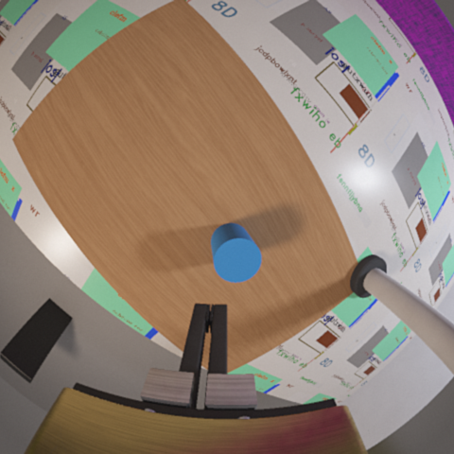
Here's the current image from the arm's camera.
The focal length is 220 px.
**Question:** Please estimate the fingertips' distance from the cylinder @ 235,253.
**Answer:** Something like 11.1 centimetres.

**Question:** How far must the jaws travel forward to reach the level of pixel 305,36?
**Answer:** Looks like 18.8 centimetres.

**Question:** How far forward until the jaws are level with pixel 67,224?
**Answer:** 14.9 centimetres along the approach axis.

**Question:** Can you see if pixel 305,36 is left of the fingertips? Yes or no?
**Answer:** no

